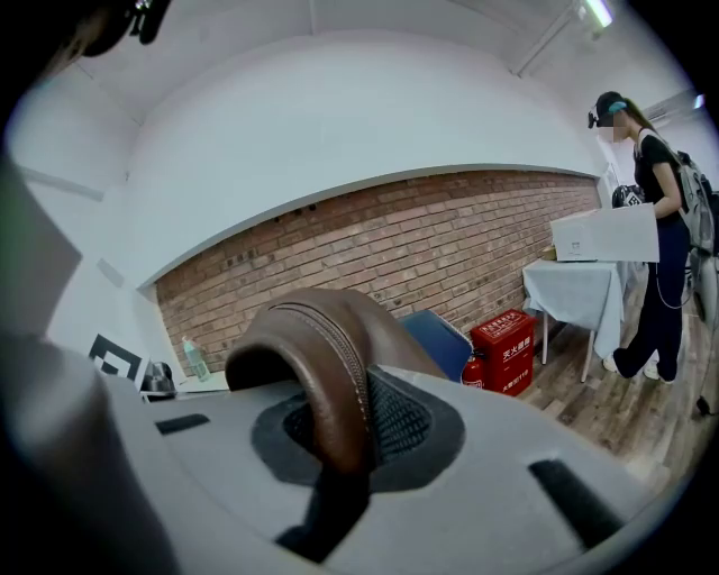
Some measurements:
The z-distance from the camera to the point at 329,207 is 794 millimetres.
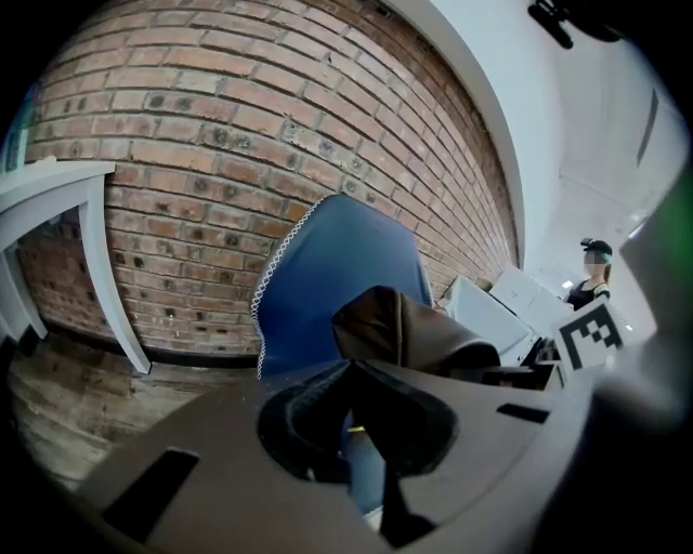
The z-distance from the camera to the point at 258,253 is 421 millimetres.
